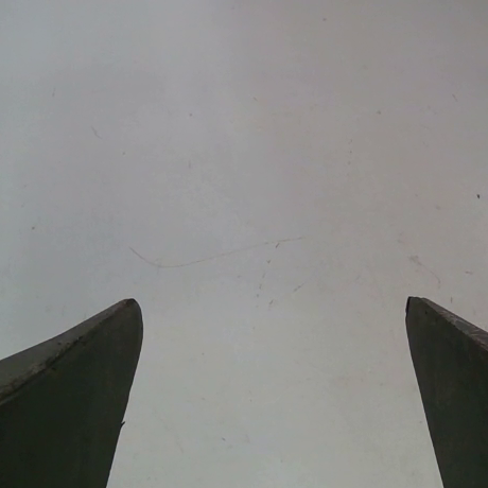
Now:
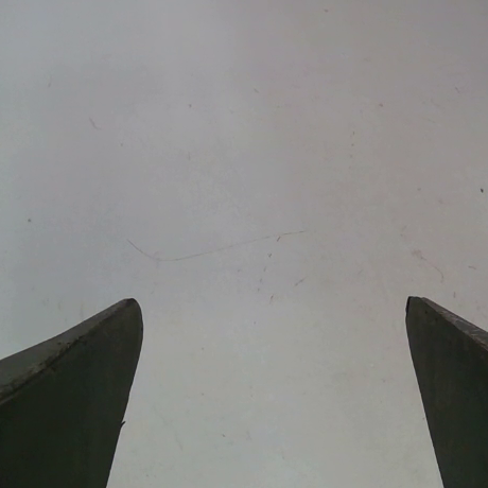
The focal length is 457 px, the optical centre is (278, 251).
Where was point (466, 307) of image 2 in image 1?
[462, 311]
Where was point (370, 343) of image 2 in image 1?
[368, 347]
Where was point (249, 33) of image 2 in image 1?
[249, 42]
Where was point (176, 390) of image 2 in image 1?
[176, 395]
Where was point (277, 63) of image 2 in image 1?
[276, 71]
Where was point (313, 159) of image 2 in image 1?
[311, 166]
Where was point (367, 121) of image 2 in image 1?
[365, 128]
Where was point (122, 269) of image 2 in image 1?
[124, 276]
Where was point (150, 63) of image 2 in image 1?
[151, 72]
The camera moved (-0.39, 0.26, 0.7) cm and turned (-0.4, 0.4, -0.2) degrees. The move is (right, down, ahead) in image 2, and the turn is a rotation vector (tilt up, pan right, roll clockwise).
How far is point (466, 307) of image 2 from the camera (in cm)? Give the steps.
Match in image 1: (462, 311)
Lens distortion: small
Without the rotation = (462, 311) rotated by (0.4, -0.4, 0.2) degrees = (458, 308)
Parallax in x = 458 - 466 = -8 px, too small to triangulate
Depth by eye: about 43.0 cm
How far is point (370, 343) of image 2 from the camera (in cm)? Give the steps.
Match in image 1: (368, 347)
Lens distortion: small
Without the rotation = (368, 347) rotated by (0.4, -0.4, 0.2) degrees = (364, 344)
Parallax in x = 364 - 370 = -6 px, too small to triangulate
Depth by eye: about 40.5 cm
